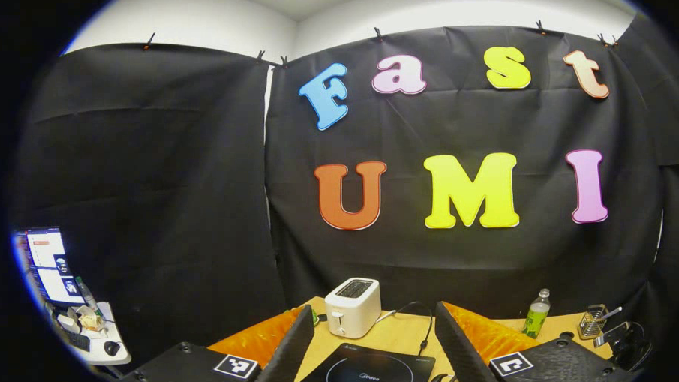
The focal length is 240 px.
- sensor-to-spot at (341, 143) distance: 37 in
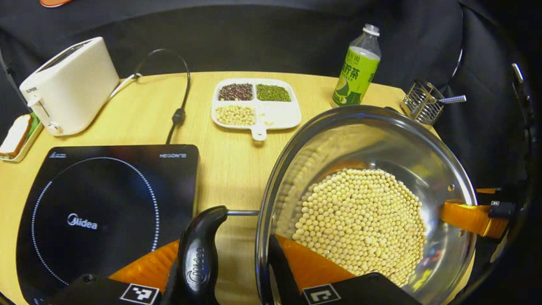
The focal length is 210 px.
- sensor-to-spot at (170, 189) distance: 8 in
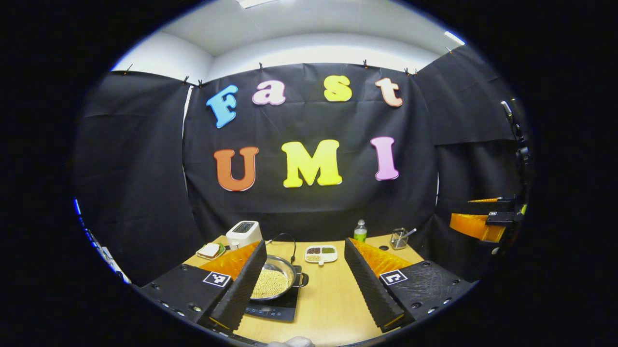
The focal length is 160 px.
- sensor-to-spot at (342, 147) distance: 34 in
